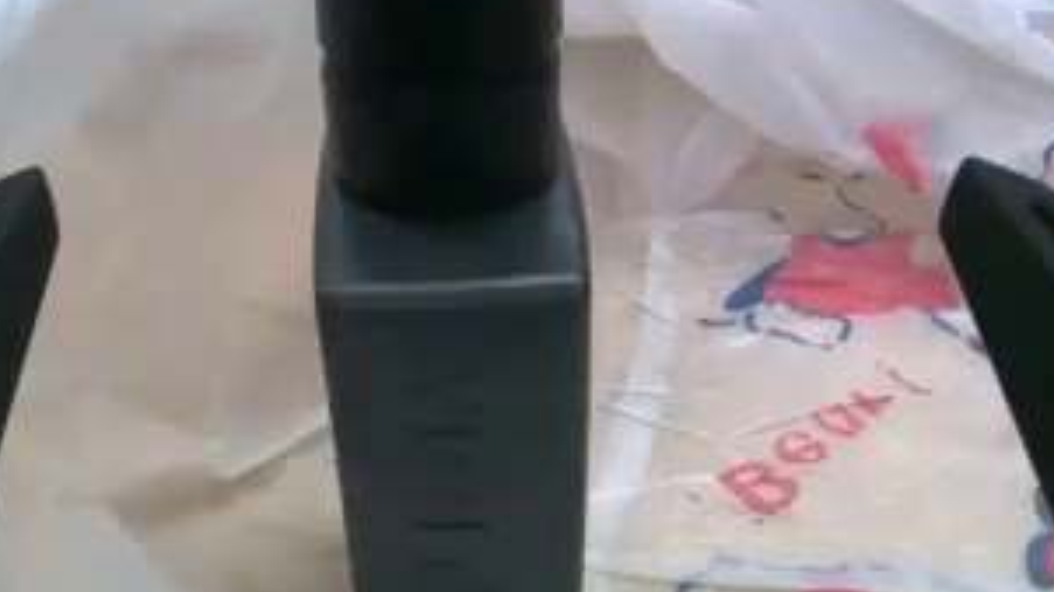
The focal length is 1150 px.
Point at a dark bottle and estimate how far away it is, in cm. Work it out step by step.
Pixel: (453, 253)
Edges: (316, 275), (586, 272)
Span in the image = √((586 − 316)² + (275 − 272)²) = 270 px
Real span ≈ 3.3 cm
Depth = focal length × real span ÷ span in the image = 1150 × 3.3 ÷ 270 = 14.1 cm
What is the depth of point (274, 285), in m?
0.28
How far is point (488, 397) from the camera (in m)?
0.14
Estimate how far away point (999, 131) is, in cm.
28.8
